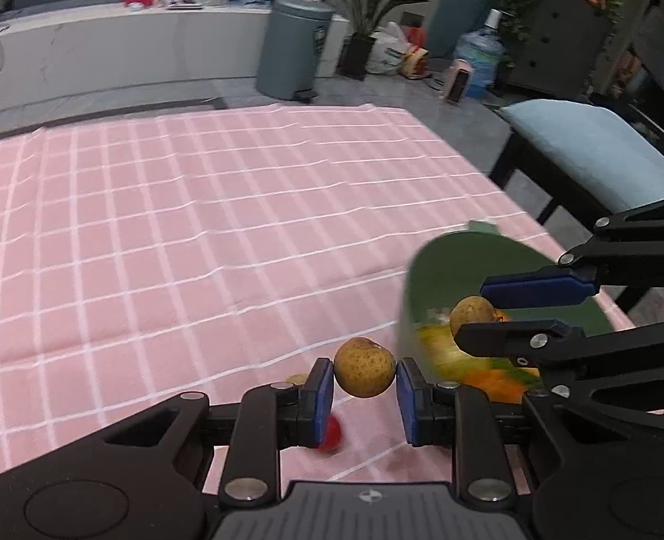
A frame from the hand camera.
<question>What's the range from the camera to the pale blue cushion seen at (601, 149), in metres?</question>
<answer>The pale blue cushion seen at (601, 149) sits about 0.552 metres away.</answer>
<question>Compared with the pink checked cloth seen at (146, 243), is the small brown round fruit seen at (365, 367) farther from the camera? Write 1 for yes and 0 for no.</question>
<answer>0</answer>
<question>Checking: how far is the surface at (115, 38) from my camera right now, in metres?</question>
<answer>It's about 1.163 metres away.</answer>
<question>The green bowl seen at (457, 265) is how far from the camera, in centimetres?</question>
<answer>The green bowl seen at (457, 265) sits about 32.1 centimetres away.</answer>
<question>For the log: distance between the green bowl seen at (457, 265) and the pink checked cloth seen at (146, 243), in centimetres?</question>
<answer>It's about 25.8 centimetres.</answer>
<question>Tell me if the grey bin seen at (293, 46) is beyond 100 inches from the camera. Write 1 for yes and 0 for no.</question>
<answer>0</answer>
